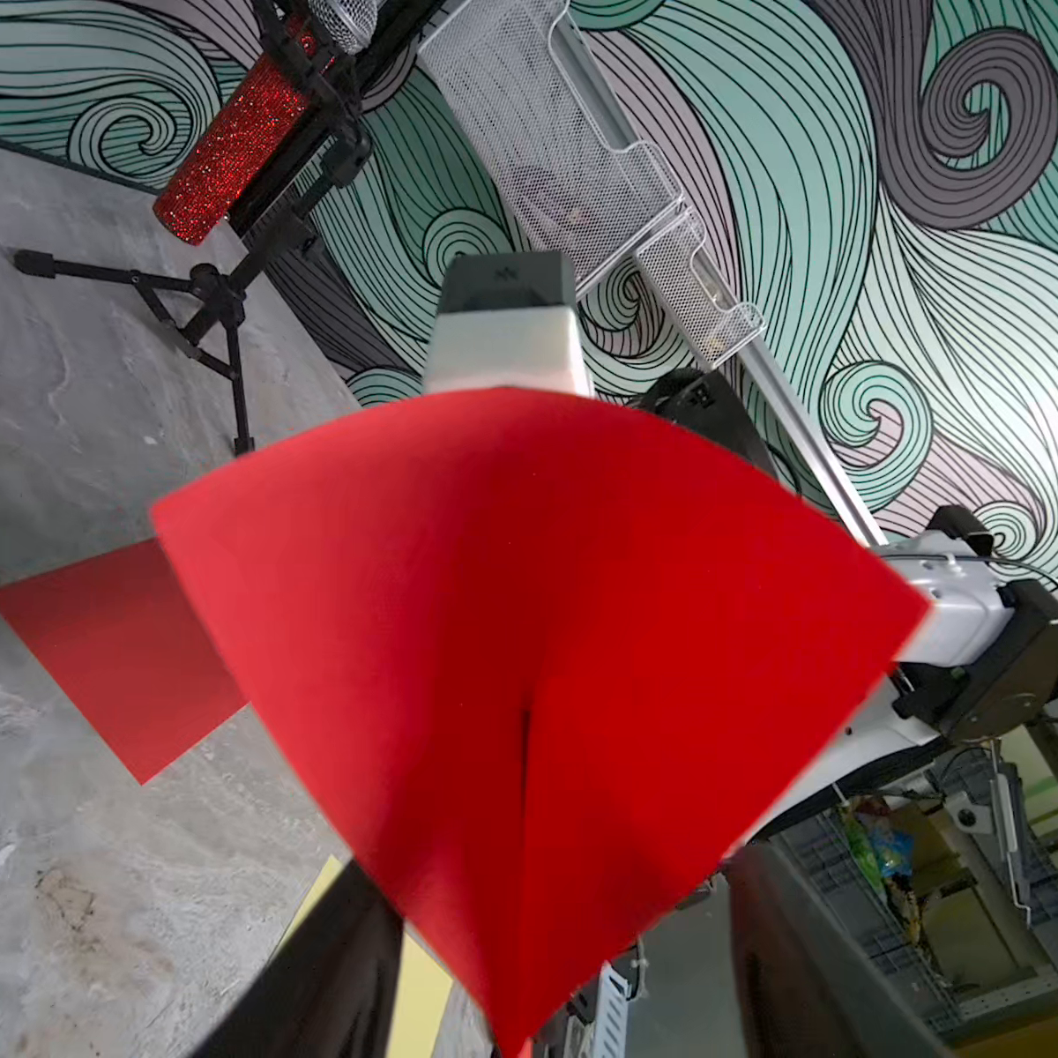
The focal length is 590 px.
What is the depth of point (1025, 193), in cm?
63.8
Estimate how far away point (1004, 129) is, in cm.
62.5
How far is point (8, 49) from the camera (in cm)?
46.3
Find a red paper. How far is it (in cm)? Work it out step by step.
Pixel: (102, 619)
Endpoints: (69, 566), (201, 738)
Size in pixels = sqrt((201 - 69)**2 + (738 - 566)**2) = 217 px
Real size ~ 11.9 cm
Distance = focal length * real size / size in pixels = 590 * 11.9 / 217 = 32.4 cm
